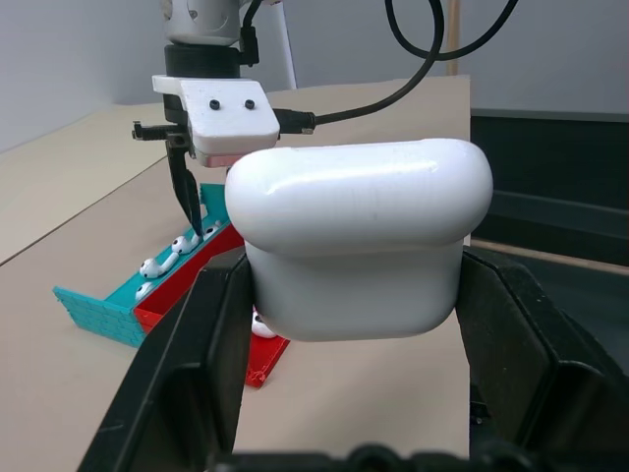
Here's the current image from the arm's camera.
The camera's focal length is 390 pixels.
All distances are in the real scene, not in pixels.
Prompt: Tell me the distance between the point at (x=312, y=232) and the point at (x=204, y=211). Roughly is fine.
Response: around 288 mm

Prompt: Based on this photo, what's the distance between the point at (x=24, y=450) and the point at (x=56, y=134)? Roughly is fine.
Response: around 701 mm

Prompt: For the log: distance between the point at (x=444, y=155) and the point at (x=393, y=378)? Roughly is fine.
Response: around 133 mm

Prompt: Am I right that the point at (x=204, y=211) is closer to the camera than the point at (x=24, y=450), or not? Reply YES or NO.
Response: NO

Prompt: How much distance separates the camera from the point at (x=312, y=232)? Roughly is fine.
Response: around 73 mm

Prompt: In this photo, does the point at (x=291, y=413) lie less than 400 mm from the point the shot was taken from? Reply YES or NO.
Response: YES

